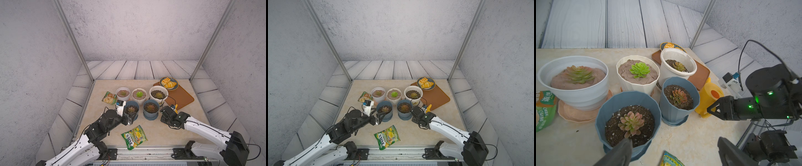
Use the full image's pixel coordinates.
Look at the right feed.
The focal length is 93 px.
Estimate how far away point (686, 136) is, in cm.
36.3
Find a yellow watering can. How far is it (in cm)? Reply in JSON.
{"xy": [709, 94], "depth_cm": 36.4}
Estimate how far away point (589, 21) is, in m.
0.413
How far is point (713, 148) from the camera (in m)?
0.373
